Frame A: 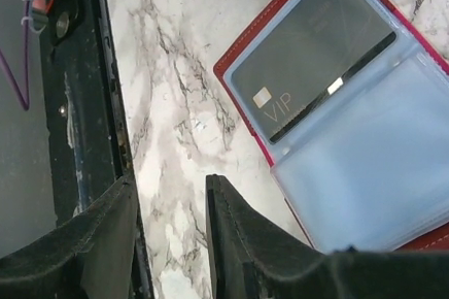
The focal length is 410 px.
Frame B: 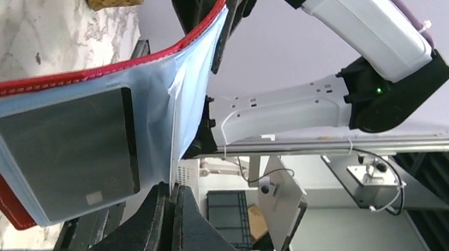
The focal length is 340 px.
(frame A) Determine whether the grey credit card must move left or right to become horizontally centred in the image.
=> left
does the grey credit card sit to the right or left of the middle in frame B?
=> left
